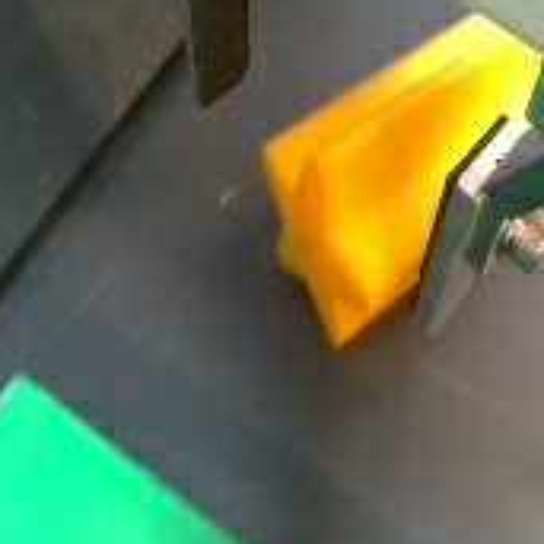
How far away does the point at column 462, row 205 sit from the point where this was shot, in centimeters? 10.2cm
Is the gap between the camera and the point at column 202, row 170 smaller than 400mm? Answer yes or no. yes
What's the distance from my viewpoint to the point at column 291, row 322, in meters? 0.168m
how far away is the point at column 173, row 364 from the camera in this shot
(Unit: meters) 0.162m
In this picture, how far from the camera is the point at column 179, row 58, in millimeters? 227mm
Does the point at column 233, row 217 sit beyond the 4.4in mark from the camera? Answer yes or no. yes
